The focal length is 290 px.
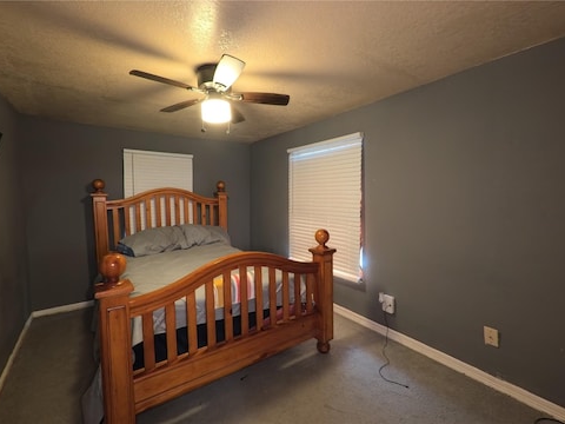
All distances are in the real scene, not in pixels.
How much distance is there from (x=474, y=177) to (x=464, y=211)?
0.78ft

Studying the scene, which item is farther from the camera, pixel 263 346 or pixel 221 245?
pixel 221 245

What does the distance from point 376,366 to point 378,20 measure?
85.1 inches

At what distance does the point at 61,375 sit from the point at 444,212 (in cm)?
295

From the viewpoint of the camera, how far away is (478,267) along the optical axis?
1.95 metres

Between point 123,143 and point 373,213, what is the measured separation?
2841 mm

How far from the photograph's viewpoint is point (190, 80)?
197 cm

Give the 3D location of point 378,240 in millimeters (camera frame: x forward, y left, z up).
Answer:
(2582, -851, -257)

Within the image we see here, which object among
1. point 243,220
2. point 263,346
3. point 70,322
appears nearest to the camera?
point 263,346

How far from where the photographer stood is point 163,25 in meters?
1.34

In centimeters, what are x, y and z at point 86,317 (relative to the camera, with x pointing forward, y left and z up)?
(289, 201, -108)

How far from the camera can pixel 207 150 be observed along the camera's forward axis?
3.86 meters

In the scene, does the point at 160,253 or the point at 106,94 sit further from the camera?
the point at 160,253

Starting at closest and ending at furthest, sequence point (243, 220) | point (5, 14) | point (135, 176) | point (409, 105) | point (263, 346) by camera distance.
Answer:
point (5, 14), point (263, 346), point (409, 105), point (135, 176), point (243, 220)

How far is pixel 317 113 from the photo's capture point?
2.84 metres

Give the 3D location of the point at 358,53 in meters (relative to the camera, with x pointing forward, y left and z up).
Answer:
(1.67, -0.44, 0.91)

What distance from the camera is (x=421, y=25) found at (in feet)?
4.59

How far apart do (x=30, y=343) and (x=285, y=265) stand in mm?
2299

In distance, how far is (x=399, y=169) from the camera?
240 centimetres

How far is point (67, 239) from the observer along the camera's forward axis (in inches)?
118

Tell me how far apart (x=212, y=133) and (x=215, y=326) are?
253 centimetres

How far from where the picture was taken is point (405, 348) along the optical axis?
2.35 metres

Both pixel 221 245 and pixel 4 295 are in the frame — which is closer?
pixel 4 295
